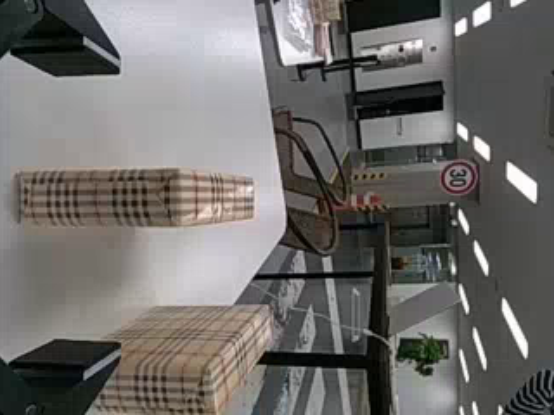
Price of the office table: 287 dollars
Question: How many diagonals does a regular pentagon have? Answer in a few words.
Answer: Five diagonals

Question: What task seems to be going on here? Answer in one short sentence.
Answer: A gripper seems to be getting ready to handle the plaid boxes on the table.

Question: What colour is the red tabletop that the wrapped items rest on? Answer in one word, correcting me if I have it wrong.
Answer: White

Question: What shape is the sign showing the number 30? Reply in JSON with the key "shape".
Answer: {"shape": "circle"}

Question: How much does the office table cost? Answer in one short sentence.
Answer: The office table costs 287 dollars.

Question: What is the depth value of the spot at x=457, y=23? A rough figure will do.
Answer: 28 feet

